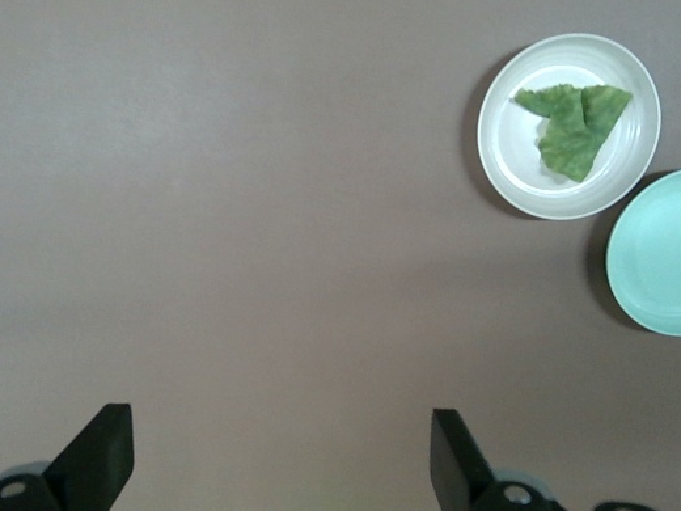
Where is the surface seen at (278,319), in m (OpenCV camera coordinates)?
(-0.077, 0.077, 0.621)

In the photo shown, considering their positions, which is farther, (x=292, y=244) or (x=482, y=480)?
(x=292, y=244)

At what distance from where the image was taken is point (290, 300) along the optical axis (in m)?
0.616

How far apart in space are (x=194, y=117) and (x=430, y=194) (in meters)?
0.285

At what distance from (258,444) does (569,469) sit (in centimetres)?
40.5

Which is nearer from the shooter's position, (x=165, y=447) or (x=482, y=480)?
(x=482, y=480)

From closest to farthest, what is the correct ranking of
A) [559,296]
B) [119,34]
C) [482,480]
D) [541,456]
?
[482,480], [119,34], [559,296], [541,456]

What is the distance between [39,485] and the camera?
0.105m

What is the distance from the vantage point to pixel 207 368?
63.2 centimetres

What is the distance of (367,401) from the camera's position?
0.649 m

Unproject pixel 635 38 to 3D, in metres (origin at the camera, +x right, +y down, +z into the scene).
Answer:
(0.325, -0.239, 0.566)

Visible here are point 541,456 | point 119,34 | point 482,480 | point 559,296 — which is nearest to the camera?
point 482,480

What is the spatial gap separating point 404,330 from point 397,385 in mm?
73

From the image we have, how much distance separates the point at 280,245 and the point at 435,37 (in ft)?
0.956

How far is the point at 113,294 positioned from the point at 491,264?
459mm

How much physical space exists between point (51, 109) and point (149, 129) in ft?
0.375

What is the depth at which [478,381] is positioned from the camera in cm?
64.9

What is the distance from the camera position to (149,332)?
24.35 inches

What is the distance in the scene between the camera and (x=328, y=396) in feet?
2.118

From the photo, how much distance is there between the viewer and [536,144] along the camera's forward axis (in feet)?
1.898

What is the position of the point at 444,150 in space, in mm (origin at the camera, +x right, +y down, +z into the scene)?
(119, -121, 584)

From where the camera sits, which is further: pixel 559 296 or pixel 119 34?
pixel 559 296

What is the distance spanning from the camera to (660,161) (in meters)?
0.597
